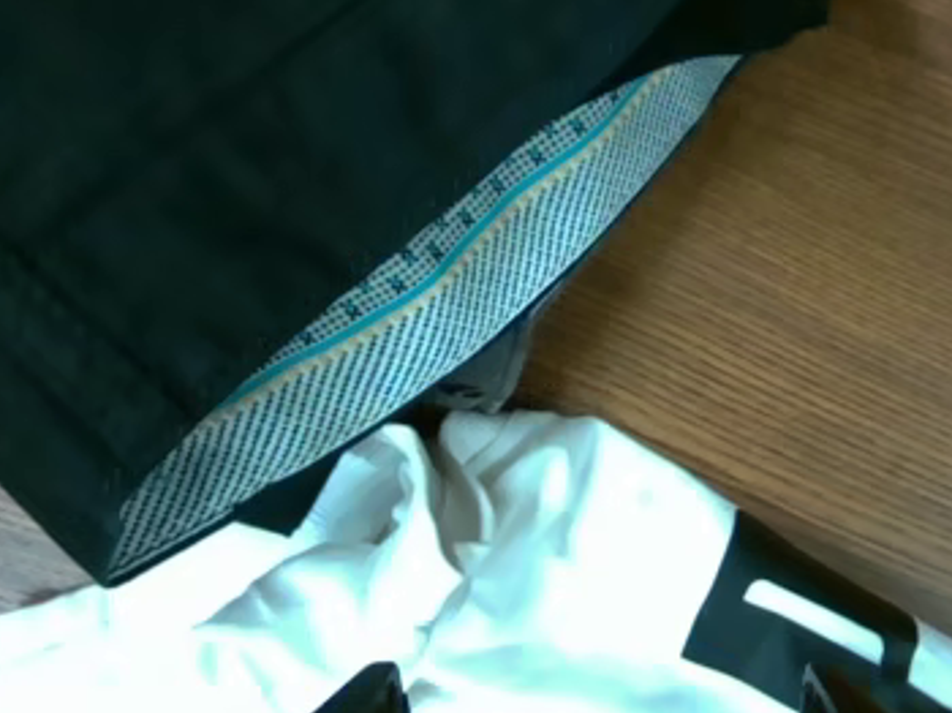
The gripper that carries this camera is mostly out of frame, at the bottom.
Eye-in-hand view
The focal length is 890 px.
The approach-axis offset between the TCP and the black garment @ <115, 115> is 2.8 inches.
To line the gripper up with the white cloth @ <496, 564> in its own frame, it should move 1.2 inches left and 3.0 inches down.
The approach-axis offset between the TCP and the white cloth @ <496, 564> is 4.9 inches.
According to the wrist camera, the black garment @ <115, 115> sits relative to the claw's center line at 2.0 inches up.
